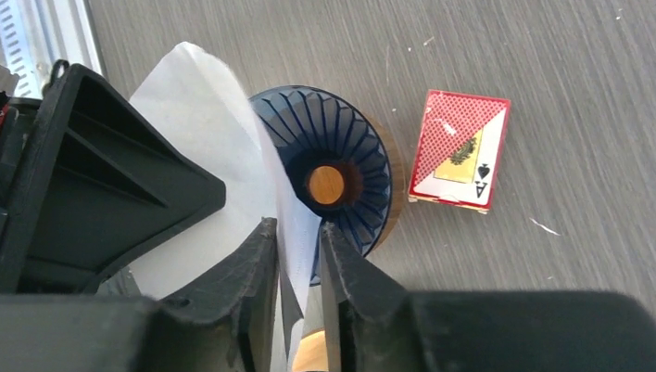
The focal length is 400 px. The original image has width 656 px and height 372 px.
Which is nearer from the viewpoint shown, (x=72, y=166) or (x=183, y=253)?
(x=72, y=166)

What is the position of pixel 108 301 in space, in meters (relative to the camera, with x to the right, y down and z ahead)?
(-0.020, 0.011, 0.035)

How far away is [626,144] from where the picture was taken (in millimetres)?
328

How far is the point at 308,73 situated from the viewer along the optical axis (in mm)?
385

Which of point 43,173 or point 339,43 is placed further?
point 339,43

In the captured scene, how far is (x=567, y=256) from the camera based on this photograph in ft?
1.110

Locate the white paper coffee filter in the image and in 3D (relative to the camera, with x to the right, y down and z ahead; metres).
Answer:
(197, 116), at (-0.056, -0.030, 0.168)

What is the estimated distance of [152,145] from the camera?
0.146 m

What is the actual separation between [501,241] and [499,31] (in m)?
0.180

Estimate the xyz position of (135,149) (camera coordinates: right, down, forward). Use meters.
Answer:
(-0.070, -0.013, 0.142)

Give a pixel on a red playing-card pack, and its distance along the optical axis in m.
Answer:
(459, 150), 0.336 m

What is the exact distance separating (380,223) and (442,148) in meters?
0.174

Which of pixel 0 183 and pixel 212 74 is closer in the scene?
pixel 0 183

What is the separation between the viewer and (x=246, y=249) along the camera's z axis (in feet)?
0.364

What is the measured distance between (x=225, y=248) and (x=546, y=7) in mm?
331

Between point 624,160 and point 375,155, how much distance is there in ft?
0.834

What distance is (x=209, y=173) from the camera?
0.548ft

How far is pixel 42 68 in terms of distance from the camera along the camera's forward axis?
453mm

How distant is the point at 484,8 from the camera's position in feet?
1.147
